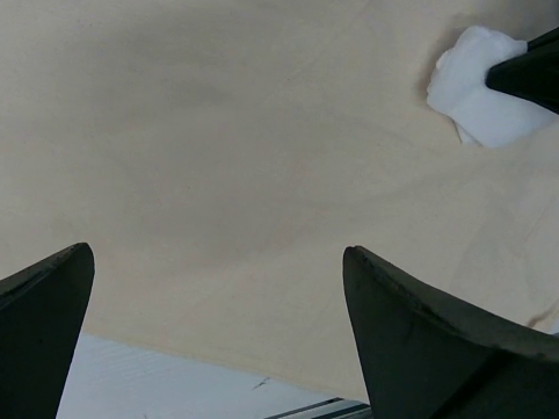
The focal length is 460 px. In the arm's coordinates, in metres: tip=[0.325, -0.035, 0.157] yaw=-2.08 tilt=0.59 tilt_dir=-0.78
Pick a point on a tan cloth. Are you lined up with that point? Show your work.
Tan cloth: at (181, 94)
Where the gripper would land: (190, 157)
Error right in the image ≈ -0.004 m
Error up in the image ≈ 0.038 m
Image right, in the arm's axes = (cos(yaw), sin(yaw)) = (cos(-2.08), sin(-2.08)) = (-0.487, -0.873)
Image up, in the arm's axes = (-sin(yaw), cos(yaw)) = (0.873, -0.487)
Move = error right × image right + error up × image up = -0.004 × (-0.487, -0.873) + 0.038 × (0.873, -0.487) = (0.035, -0.015) m
New position = tip + move = (0.325, -0.035) + (0.035, -0.015) = (0.360, -0.050) m
Distance to move = √(0.035² + (-0.015)²) = 0.038 m
Lined up (within 0.02 m)? 0.038 ≥ 0.02, so no
